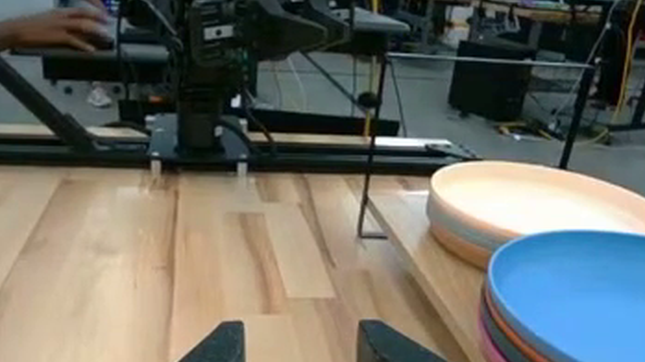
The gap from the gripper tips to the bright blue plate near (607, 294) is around 35.2 cm.
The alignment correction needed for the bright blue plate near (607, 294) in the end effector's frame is 21.8 cm to the right and 11.2 cm down.
